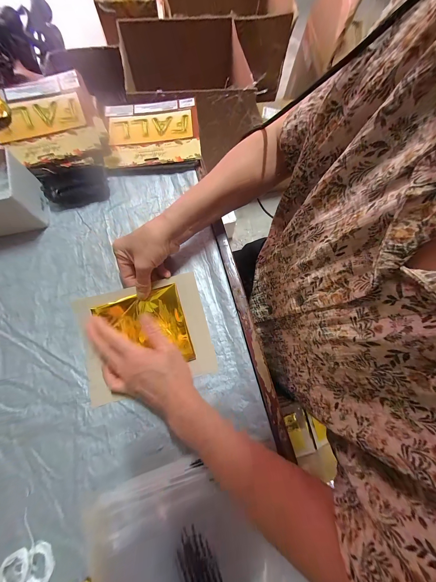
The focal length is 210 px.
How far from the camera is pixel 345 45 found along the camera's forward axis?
1.007 m

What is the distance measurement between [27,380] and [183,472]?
27.2 centimetres

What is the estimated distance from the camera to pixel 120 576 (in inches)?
9.85

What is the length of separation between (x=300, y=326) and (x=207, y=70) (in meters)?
1.491

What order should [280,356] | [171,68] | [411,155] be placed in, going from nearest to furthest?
1. [411,155]
2. [280,356]
3. [171,68]

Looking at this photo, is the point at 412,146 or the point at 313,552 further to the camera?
the point at 313,552

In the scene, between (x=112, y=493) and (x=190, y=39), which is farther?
(x=190, y=39)

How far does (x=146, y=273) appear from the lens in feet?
0.991

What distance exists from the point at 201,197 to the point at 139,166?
0.655 feet

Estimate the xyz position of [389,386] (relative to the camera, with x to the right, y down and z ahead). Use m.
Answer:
(0.147, 0.082, 0.176)

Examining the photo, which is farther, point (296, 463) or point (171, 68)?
point (171, 68)

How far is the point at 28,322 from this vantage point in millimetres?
333

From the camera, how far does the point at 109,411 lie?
308mm

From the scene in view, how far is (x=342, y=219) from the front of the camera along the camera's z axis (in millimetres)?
209

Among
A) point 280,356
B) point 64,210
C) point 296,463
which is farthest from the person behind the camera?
point 64,210

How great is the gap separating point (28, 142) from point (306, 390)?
0.607 m

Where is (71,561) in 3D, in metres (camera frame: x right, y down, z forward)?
(-0.187, 0.345, 0.261)

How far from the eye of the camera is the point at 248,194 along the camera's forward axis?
1.063 feet

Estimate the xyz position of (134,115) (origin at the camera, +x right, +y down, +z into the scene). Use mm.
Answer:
(-173, -363, 425)

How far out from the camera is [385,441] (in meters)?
0.175

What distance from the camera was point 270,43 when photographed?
96.3 cm

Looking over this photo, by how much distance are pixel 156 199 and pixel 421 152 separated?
372 millimetres

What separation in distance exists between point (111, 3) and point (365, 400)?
1532mm
